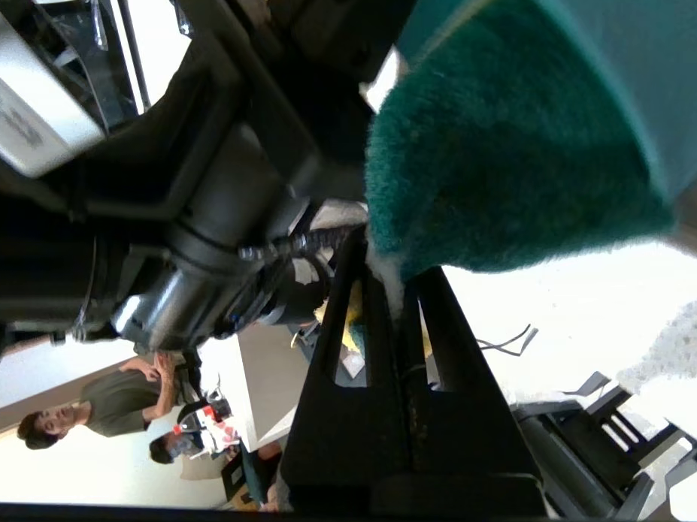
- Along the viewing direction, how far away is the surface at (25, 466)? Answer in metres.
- 2.866m.
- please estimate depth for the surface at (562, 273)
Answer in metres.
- Somewhere near 0.299m.
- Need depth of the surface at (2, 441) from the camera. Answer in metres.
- Close to 2.835m.
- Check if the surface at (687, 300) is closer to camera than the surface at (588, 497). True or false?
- True
